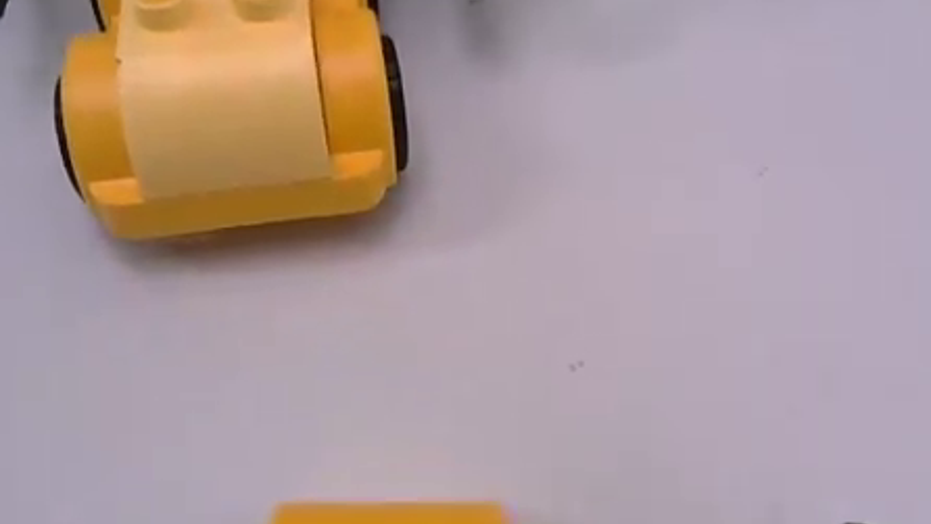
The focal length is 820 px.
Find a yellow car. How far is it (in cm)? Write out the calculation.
Pixel: (234, 99)
Edges: (70, 51), (376, 12)
Size in pixels = sqrt((376 - 70)^2 + (51 - 12)^2) = 308 px
True size: about 5.4 cm
Depth = focal length * true size / size in pixels = 820 * 5.4 / 308 = 14.4 cm
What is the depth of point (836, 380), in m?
0.143
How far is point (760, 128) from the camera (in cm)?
18.1
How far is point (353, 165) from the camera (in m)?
0.144
